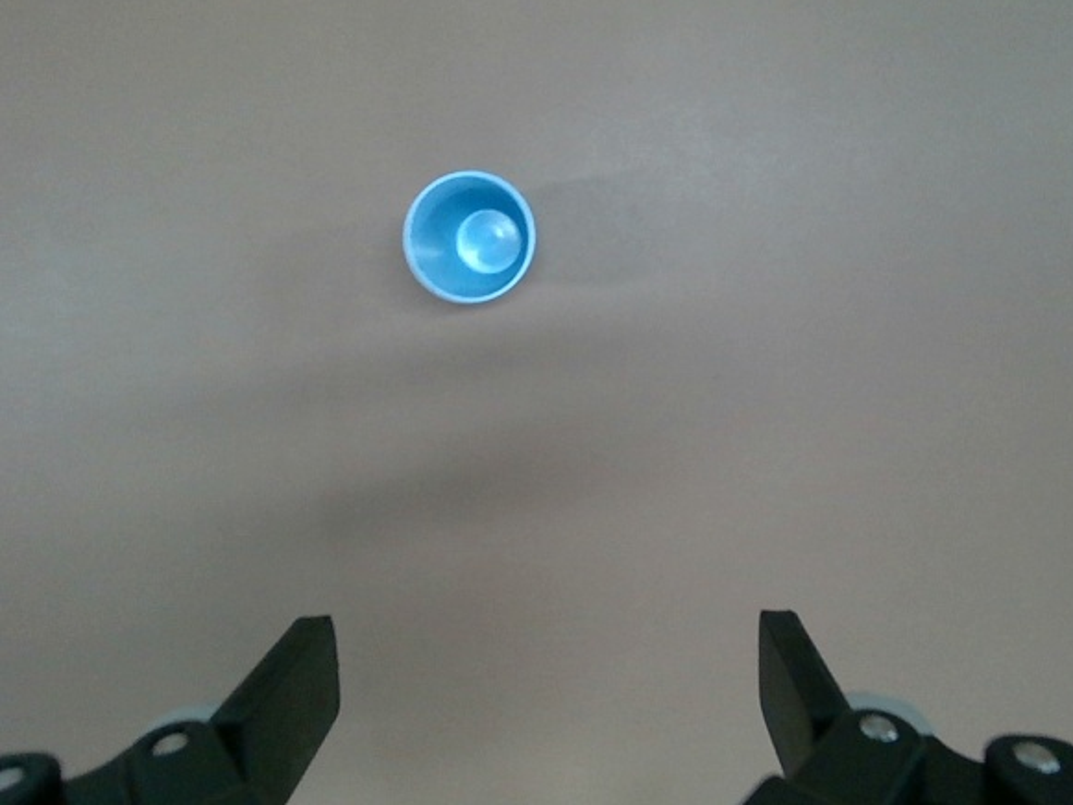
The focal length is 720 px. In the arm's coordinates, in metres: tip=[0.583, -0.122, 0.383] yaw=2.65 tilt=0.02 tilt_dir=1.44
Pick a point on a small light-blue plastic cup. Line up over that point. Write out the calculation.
Small light-blue plastic cup: at (470, 240)
Where the gripper would land: (573, 374)
Error right in the image: about -0.077 m
Error up in the image: about 0.104 m
Image right, in the arm's axes = (cos(yaw), sin(yaw)) = (cos(2.65), sin(2.65)) = (-0.882, 0.472)
Image up, in the arm's axes = (-sin(yaw), cos(yaw)) = (-0.472, -0.882)
Move = error right * image right + error up * image up = -0.077 * (-0.882, 0.472) + 0.104 * (-0.472, -0.882) = (0.019, -0.128) m
Goal = tip + move = (0.583, -0.122) + (0.019, -0.128) = (0.602, -0.250) m
Distance to move = sqrt(0.019^2 + (-0.128)^2) = 0.129 m
Lined up before the move (within 0.02 m)? 0.129 >= 0.02, so no
